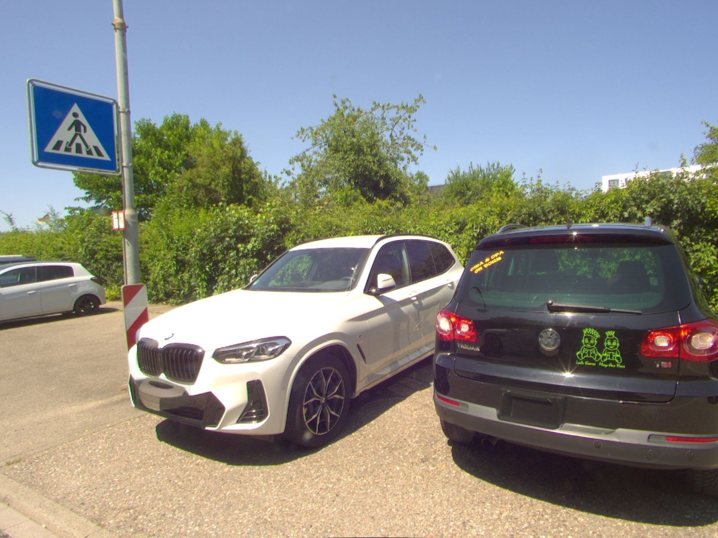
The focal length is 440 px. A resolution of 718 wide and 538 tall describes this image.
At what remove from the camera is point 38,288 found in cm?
1099

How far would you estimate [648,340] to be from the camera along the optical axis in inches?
85.4

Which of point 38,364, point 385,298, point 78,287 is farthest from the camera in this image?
point 78,287

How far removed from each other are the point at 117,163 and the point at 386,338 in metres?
3.51

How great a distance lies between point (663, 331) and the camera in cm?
212

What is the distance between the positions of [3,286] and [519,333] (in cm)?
1226

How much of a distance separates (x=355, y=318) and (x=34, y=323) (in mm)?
10314

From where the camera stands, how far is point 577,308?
236 centimetres

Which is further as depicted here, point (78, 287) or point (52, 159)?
point (78, 287)

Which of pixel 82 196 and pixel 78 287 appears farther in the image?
pixel 82 196

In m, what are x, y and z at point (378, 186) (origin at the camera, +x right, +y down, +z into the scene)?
(0.77, -3.00, 16.71)

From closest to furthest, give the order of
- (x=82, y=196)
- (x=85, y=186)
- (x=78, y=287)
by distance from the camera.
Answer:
1. (x=78, y=287)
2. (x=85, y=186)
3. (x=82, y=196)

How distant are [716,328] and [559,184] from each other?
582cm

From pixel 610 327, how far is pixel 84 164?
5073 mm

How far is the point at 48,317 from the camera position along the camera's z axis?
1202cm

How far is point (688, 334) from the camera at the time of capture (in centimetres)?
214

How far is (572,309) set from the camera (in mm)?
2331

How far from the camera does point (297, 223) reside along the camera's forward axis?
35.1ft

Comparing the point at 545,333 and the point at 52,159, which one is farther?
the point at 52,159

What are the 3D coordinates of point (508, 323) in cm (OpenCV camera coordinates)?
(88, 31, 254)

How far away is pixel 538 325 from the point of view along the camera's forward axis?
2.41 metres

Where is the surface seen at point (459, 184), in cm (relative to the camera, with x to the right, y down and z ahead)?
(625, -502, 2715)

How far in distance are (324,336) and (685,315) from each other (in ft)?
7.75
